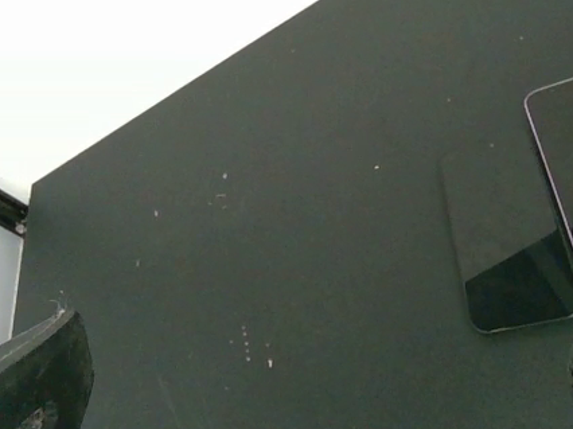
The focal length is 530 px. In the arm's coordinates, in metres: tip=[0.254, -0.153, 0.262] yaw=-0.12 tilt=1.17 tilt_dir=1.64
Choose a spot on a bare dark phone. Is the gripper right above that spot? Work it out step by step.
Bare dark phone: pixel (507, 242)
Where the gripper would land: below the image
Offset right in the image ≈ 0.021 m
Offset up in the image ≈ 0.153 m
Image right, in the arm's axes = (cos(yaw), sin(yaw)) = (cos(-0.12), sin(-0.12)) = (0.993, -0.120)
Image up, in the arm's axes = (-sin(yaw), cos(yaw)) = (0.120, 0.993)
Move = offset right × image right + offset up × image up = 0.021 × (0.993, -0.120) + 0.153 × (0.120, 0.993) = (0.039, 0.149) m
New position = tip + move = (0.254, -0.153) + (0.039, 0.149) = (0.293, -0.004) m
Length of the move = √(0.039² + 0.149²) = 0.154 m
Lined up (within 0.02 m)? 0.154 ≥ 0.02, so no
